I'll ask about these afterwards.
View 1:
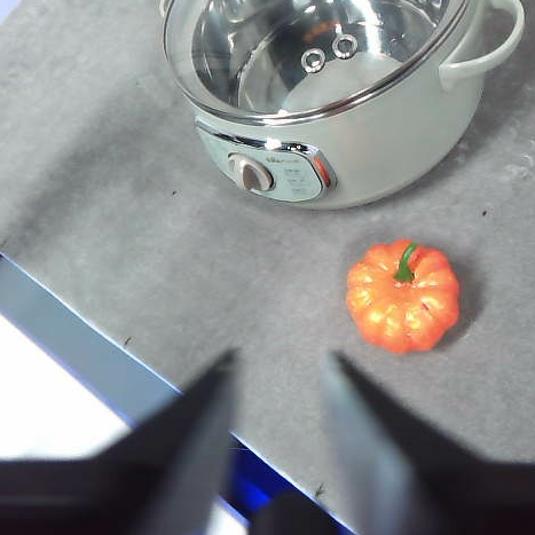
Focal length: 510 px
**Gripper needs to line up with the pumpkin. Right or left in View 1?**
right

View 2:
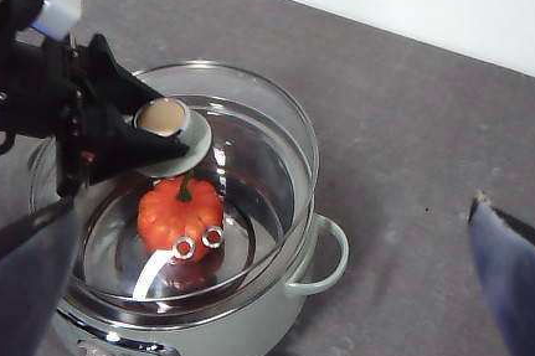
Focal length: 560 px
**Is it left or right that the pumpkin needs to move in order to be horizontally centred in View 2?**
right

